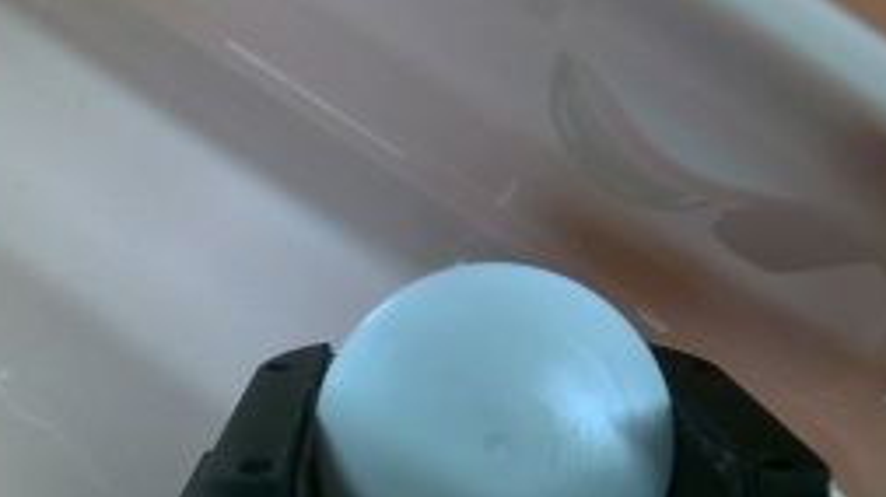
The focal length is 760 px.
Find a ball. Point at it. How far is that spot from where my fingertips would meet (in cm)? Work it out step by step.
Where the fingertips would meet: pixel (472, 403), depth ≈ 11.2 cm
Ball: pixel (492, 407), depth ≈ 8.4 cm
Ahead = object depth − fingertip depth = 8.4 − 11.2 = -2.8 cm
Right of the fingertips ≈ 0.0 cm
Down from the fingertips ≈ -0.1 cm
Straight-line distance = √(ahead² + right² + down²) = √((-2.8)² + 0.0² + (-0.1)²) = 2.8 cm
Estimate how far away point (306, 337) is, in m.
0.16
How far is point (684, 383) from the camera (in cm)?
9.1
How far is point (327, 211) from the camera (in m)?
0.16
